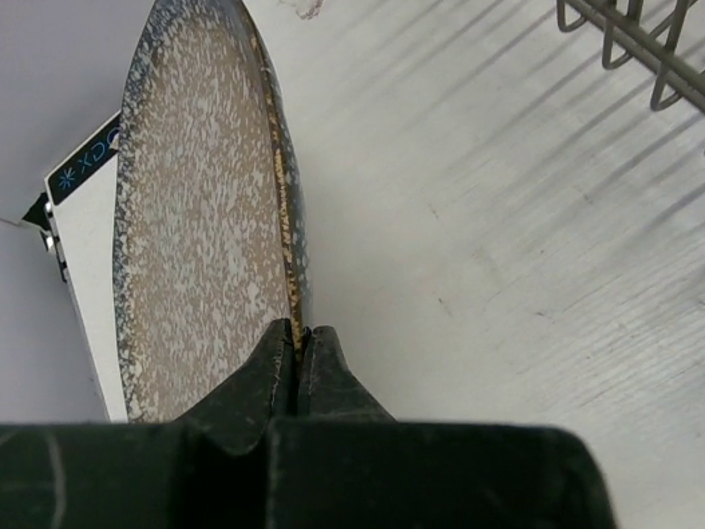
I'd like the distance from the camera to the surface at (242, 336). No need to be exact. 18 cm
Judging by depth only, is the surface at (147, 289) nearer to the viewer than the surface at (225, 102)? no
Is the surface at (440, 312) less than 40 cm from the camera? yes
